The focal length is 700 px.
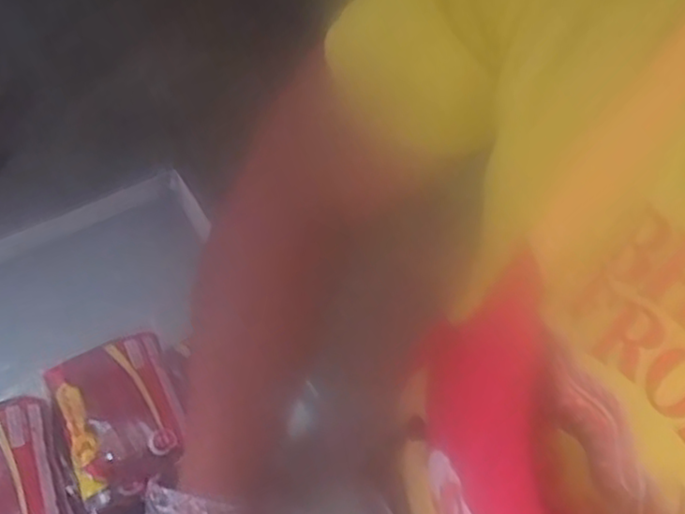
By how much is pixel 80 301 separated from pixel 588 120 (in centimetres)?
60.5

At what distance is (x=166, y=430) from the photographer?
580mm

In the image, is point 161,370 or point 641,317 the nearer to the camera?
point 641,317

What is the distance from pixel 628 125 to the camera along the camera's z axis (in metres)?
0.252

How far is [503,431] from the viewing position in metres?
0.332

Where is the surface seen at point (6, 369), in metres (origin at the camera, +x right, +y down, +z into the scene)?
(-0.331, 0.111, 0.704)

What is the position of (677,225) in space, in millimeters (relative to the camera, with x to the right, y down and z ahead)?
(120, -11, 246)

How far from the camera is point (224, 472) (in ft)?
1.660

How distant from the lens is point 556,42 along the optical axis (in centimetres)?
27.1

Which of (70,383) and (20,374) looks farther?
(20,374)

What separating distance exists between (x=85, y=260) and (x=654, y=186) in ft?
2.087

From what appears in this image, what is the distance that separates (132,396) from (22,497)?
109mm

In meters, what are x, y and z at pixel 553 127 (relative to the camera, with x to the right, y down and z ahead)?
(0.084, -0.051, 0.273)

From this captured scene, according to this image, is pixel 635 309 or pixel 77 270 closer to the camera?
pixel 635 309

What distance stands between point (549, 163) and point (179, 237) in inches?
22.27

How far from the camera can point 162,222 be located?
0.783m

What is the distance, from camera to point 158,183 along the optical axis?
80.3cm

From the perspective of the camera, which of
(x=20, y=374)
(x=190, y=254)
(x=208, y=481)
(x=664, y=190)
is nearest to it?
(x=664, y=190)

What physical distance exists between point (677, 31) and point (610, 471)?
18.0 centimetres

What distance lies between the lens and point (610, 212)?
264 mm

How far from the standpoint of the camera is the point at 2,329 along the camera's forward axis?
2.337 feet

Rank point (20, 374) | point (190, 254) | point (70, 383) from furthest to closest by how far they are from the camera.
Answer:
point (190, 254), point (20, 374), point (70, 383)

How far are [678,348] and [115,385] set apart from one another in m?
0.473
